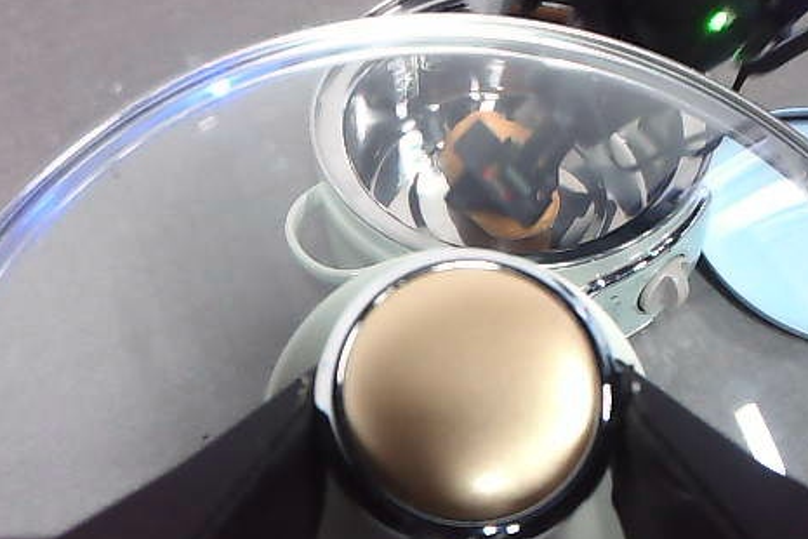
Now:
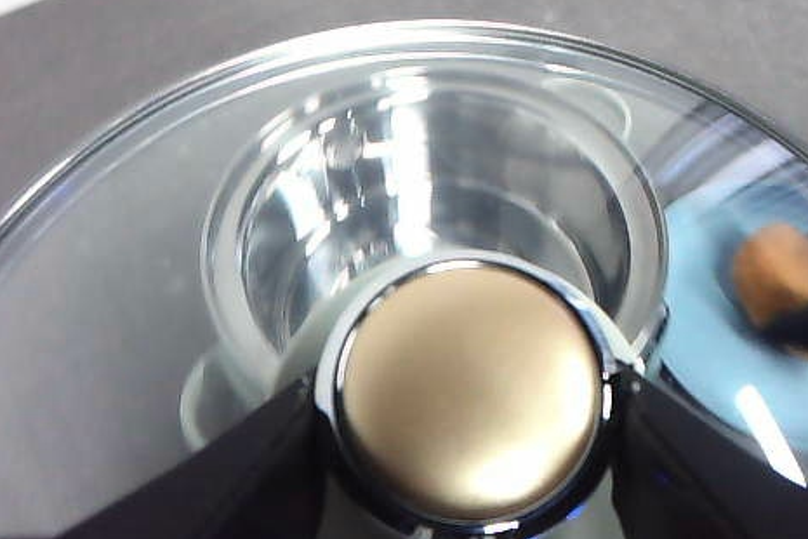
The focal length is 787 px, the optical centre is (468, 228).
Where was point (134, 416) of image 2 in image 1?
[237, 263]
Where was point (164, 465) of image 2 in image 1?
[259, 302]
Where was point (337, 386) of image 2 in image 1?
moved
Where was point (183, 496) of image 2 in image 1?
on the gripper
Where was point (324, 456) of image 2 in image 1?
on the gripper
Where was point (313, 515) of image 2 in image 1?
on the gripper
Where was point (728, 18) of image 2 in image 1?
out of view
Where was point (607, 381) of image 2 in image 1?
on the gripper
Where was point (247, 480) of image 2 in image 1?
on the gripper
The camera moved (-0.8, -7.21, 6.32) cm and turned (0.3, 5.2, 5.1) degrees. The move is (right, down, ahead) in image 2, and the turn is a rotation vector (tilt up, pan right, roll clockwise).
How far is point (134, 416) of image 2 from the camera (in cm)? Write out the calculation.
Same point in image 1: (237, 263)
Lens distortion: small
With the camera's turn undone = (237, 263) rotated by (-0.3, -5.2, -5.1) degrees = (161, 293)
Shift in y = 293 − 416 = -123 px
Pixels from centre = 293 − 228 = 65 px
Depth = (focal length × move down − pixels from centre × move ahead) ÷ shift = (787 × (-7.21) − 65 × 6.32) ÷ (-123) = (-5674.27 − 410.8) ÷ (-123) = -6085.07 ÷ (-123) = 49.5 cm
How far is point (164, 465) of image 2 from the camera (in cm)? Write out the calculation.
Same point in image 1: (259, 302)
Lens distortion: small
With the camera's turn undone = (259, 302) rotated by (-0.3, -5.2, -5.1) degrees = (188, 330)
Shift in y = 330 − 465 = -135 px
Pixels from centre = 330 − 228 = 102 px
Depth = (focal length × move down − pixels from centre × move ahead) ÷ shift = (787 × (-7.21) − 102 × 6.32) ÷ (-135) = (-5674.27 − 644.64) ÷ (-135) = -6318.91 ÷ (-135) = 46.8 cm
